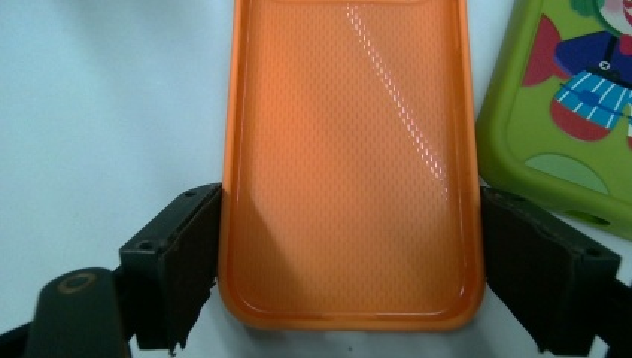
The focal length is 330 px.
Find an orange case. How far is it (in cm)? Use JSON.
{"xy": [349, 243], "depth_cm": 8.8}
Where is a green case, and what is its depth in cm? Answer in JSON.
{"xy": [553, 127], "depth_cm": 9.7}
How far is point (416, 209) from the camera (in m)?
0.089
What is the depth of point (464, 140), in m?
0.091
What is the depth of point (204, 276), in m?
0.076
